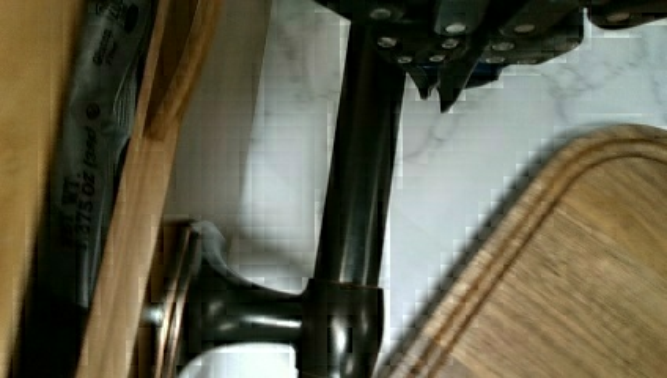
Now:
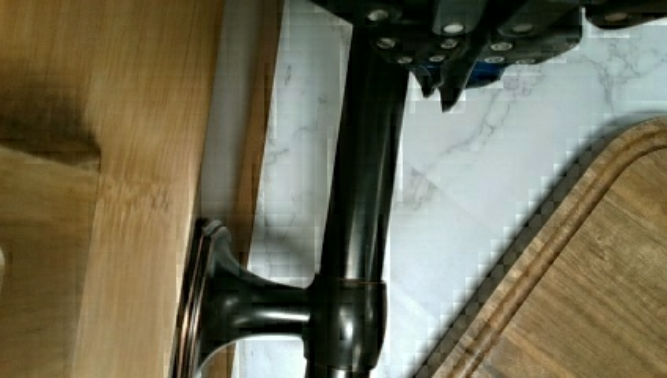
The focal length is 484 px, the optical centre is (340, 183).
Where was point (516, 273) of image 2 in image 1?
[464, 286]
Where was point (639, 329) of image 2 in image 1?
[601, 351]
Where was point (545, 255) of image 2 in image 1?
[494, 269]
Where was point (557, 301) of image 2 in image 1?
[509, 319]
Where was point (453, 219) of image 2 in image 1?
[401, 233]
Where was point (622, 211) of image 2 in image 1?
[575, 224]
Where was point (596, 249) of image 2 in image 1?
[550, 264]
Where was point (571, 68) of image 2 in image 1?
[521, 82]
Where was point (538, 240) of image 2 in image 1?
[487, 253]
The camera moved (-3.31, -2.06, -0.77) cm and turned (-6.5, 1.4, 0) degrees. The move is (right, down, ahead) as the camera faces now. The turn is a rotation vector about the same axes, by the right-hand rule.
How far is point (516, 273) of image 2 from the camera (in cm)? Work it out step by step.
In image 1: (464, 286)
Lens distortion: small
Without the rotation = (464, 286) rotated by (6.5, -1.4, 0) degrees = (449, 229)
Disparity in x = 449 - 516 = -67 px
Pixels from centre = 449 - 340 = 109 px
Depth = (focal length * move right - pixels from centre * move ahead) / disparity = (484 * (-3.31) - 109 * (-0.77)) / (-67) = (-1602.04 - (-83.93)) / (-67) = -1518.11 / (-67) = 22.7 cm
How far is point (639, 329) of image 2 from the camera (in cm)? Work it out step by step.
In image 1: (601, 351)
Lens distortion: small
Without the rotation = (601, 351) rotated by (6.5, -1.4, 0) degrees = (578, 290)
Disparity in x = 578 - 639 = -61 px
Pixels from centre = 578 - 340 = 238 px
Depth = (focal length * move right - pixels from centre * move ahead) / disparity = (484 * (-3.31) - 238 * (-0.77)) / (-61) = (-1602.04 - (-183.26)) / (-61) = -1418.78 / (-61) = 23.3 cm
